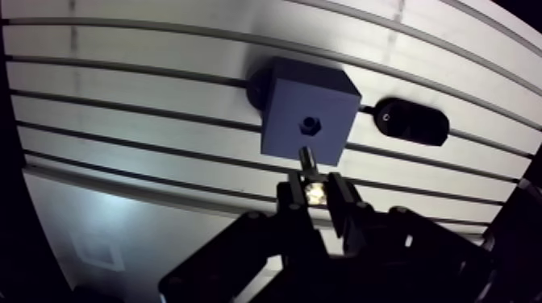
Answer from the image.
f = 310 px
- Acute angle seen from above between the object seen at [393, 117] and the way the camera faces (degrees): 84
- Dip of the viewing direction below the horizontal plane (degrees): 57
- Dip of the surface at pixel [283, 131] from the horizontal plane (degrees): 1
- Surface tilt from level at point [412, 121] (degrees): 26
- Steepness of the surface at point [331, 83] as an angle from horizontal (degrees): 89
